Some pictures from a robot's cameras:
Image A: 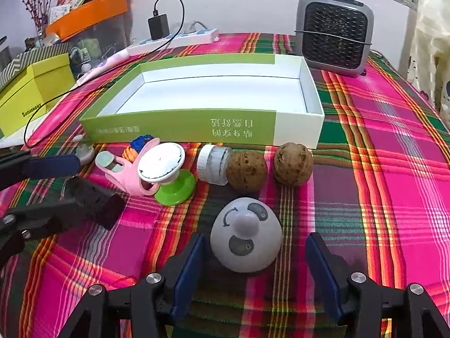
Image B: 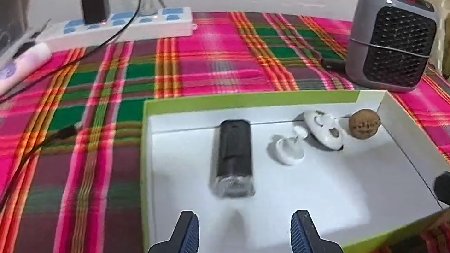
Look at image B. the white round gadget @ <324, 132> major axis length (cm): 4
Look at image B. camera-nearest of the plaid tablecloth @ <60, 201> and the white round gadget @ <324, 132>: plaid tablecloth
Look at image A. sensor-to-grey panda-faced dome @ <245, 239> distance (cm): 10
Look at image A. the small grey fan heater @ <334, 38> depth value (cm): 24
